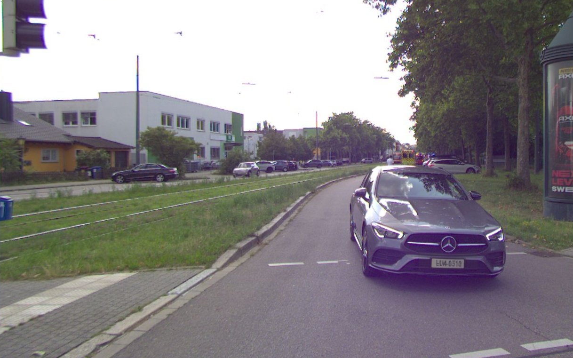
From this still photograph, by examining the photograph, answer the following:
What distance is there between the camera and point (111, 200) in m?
18.7

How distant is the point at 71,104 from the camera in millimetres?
58938

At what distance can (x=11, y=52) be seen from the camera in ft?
14.4

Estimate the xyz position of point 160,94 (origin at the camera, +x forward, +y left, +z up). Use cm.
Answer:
(5892, 1508, 994)

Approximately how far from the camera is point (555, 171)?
1139 centimetres

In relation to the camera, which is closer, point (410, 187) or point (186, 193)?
point (410, 187)

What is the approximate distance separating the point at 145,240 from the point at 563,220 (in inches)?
361

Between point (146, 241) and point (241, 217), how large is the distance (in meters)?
2.95

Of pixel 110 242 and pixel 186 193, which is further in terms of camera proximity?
pixel 186 193

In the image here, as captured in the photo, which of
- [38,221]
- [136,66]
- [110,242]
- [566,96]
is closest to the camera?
[110,242]

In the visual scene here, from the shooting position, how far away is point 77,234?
10.0m

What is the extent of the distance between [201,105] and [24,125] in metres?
26.0

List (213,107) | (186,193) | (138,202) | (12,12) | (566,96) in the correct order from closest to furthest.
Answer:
(12,12), (566,96), (138,202), (186,193), (213,107)

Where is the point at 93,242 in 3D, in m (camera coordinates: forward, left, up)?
(8.62, 3.28, -1.05)

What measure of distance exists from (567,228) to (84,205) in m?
14.5

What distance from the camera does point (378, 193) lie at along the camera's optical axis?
267 inches

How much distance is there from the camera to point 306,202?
15.9m

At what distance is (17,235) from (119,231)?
212 cm

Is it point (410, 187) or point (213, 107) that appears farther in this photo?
point (213, 107)

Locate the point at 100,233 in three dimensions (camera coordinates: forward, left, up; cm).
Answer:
(1000, 368, -103)

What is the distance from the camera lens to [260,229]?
944cm

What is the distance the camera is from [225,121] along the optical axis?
7684 centimetres

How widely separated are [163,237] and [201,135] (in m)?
61.3
